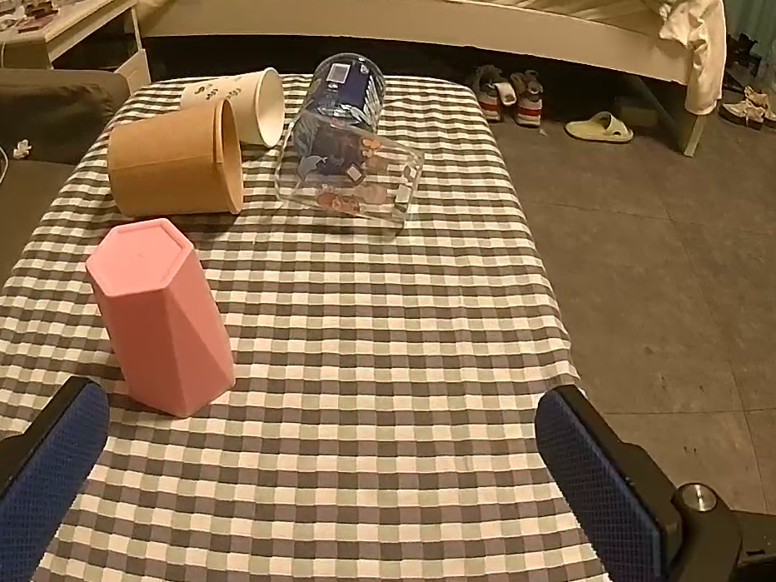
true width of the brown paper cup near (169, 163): 2.9 inches
